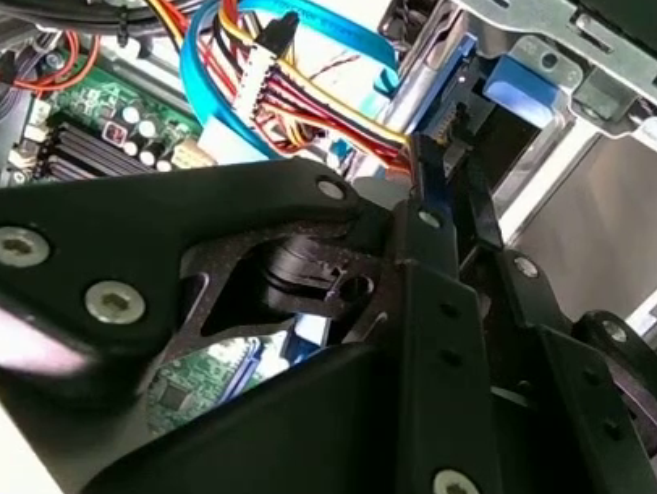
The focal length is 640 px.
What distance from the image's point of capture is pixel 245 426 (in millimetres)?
73

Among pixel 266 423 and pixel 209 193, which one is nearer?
pixel 266 423

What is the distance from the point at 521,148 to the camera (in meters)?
0.154

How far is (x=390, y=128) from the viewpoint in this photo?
6.43 inches

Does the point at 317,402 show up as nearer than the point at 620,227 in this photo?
Yes

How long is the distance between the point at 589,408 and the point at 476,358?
18 mm

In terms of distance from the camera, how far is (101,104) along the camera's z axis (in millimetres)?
326

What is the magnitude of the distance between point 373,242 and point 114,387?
0.189ft

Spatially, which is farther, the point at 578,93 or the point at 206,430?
the point at 578,93

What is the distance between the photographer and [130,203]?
0.087 m

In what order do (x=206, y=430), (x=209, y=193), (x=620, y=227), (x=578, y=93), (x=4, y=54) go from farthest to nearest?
(x=4, y=54), (x=620, y=227), (x=578, y=93), (x=209, y=193), (x=206, y=430)

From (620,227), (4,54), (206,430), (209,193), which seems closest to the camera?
(206,430)

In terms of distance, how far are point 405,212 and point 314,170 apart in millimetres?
19

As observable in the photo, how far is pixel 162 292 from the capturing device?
7.6 cm

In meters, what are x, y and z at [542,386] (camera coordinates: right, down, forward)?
(0.032, 0.021, 0.094)

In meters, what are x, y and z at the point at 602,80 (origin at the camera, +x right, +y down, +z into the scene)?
(0.064, -0.039, 0.143)

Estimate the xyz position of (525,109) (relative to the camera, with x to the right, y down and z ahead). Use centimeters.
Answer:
(4.5, -3.1, 14.2)

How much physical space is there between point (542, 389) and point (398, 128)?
0.290ft

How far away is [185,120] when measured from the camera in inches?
12.76

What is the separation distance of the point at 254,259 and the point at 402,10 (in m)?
0.178

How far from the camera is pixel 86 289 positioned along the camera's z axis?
7.3 cm

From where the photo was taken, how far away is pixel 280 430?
0.244 ft

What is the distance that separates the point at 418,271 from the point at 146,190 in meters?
0.041
